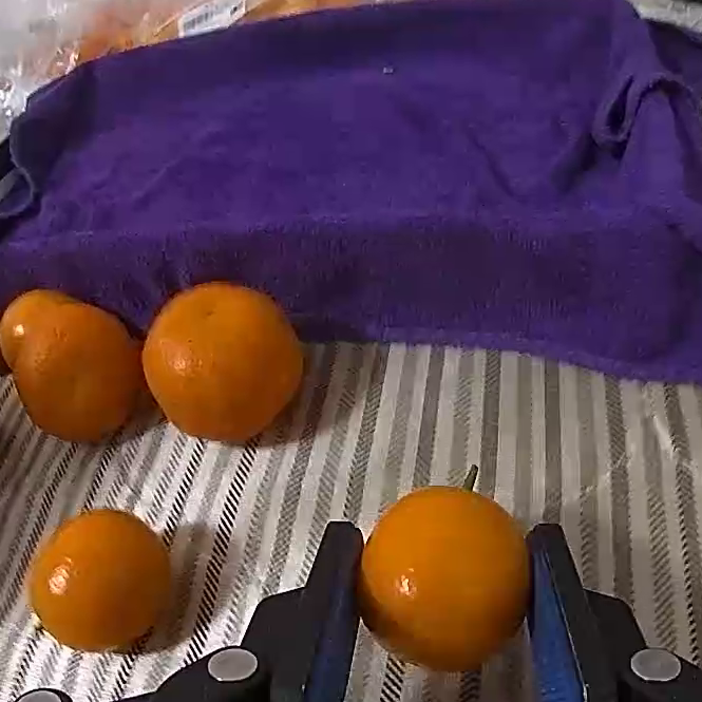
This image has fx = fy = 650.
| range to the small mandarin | 9.8 cm |
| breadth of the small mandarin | 2.8 cm |
